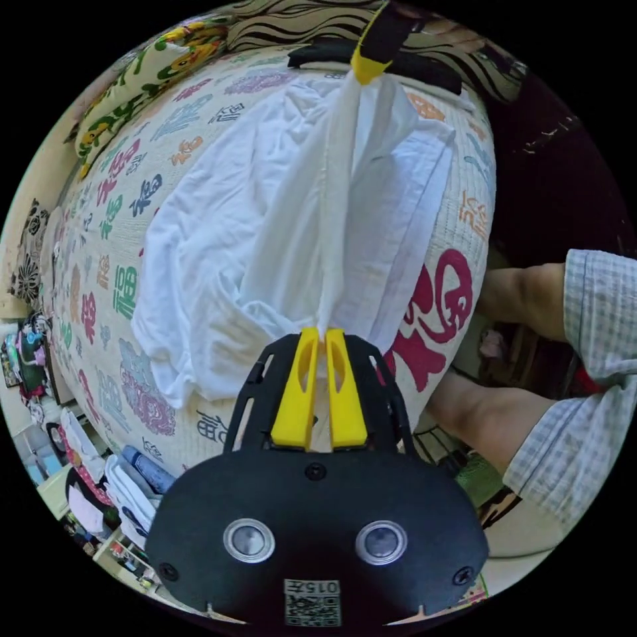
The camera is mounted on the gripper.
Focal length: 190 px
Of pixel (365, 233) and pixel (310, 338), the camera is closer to pixel (310, 338).
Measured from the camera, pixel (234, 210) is 6.7 inches away.
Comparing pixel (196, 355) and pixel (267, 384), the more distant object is pixel (196, 355).
